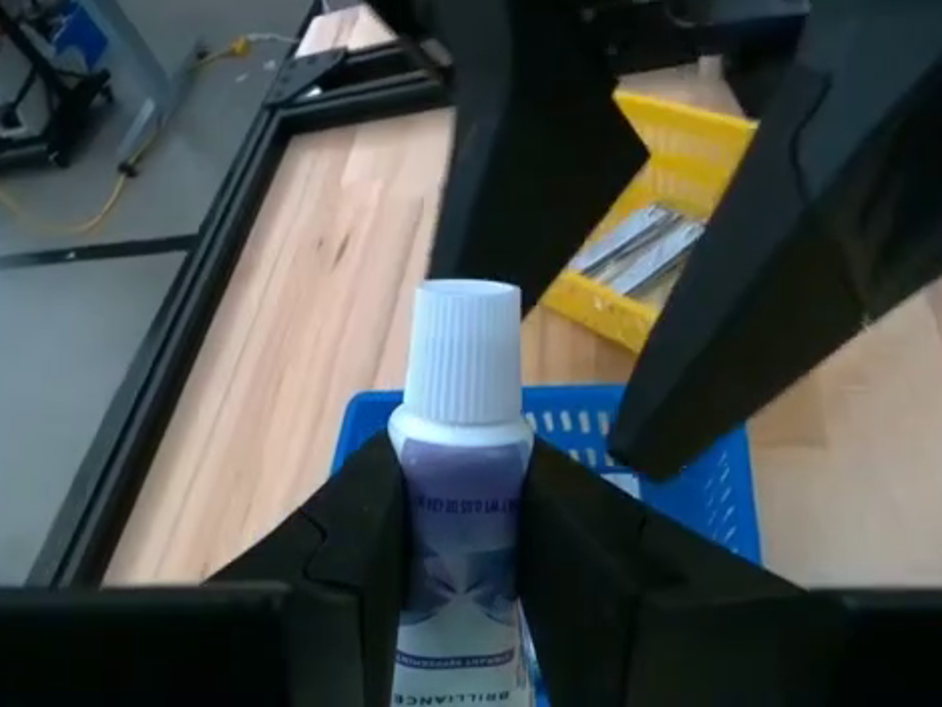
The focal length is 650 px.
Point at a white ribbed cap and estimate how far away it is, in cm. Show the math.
Location: (464, 338)
Edges: (410, 352), (519, 352)
Apparent size = 519 - 410 = 109 px
True size ≈ 1.5 cm
Depth = focal length · true size / apparent size = 650 · 1.5 / 109 = 8.9 cm
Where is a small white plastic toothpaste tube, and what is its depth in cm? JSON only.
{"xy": [460, 428], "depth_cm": 8.6}
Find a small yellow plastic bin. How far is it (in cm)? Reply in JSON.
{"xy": [697, 141], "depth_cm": 31.4}
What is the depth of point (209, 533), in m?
0.34
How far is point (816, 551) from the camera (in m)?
0.24
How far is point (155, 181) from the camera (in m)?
2.31
